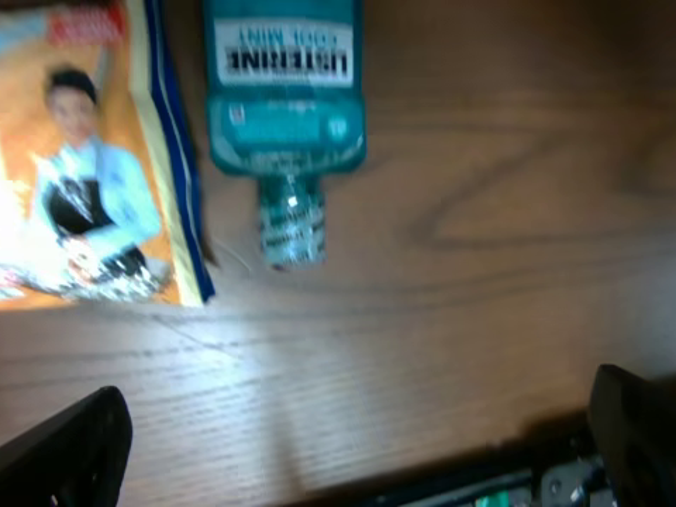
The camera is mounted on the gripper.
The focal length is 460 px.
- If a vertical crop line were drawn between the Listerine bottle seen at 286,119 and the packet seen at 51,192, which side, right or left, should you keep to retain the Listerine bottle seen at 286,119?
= right
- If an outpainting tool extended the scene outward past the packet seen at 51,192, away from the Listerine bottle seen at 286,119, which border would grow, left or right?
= left
